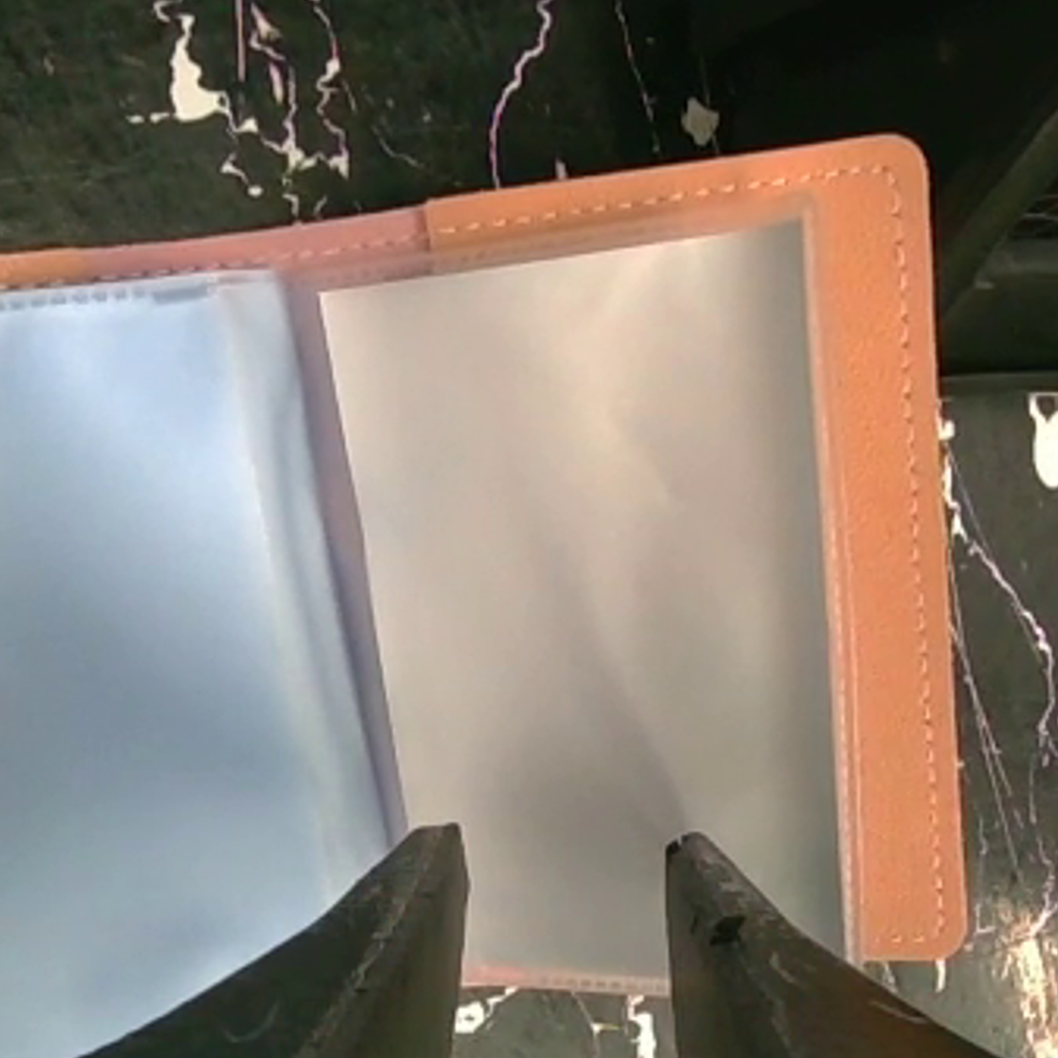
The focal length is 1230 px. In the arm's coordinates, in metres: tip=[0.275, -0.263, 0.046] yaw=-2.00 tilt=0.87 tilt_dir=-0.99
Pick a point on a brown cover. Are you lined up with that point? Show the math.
Brown cover: at (861, 189)
Where the gripper would land if it went straight down: (455, 812)
Offset right in the image ≈ 0.030 m
Offset up in the image ≈ 0.079 m
Image right, in the arm's axes = (cos(yaw), sin(yaw)) = (cos(-2.00), sin(-2.00)) = (-0.416, -0.909)
Image up, in the arm's axes = (-sin(yaw), cos(yaw)) = (0.909, -0.416)
Move = offset right × image right + offset up × image up = 0.030 × (-0.416, -0.909) + 0.079 × (0.909, -0.416) = (0.059, -0.060) m
Target = tip + move = (0.275, -0.263) + (0.059, -0.060) = (0.334, -0.323) m
Length of the move = √(0.059² + (-0.060)²) = 0.084 m
Lined up (within 0.02 m)? 0.084 ≥ 0.02, so no
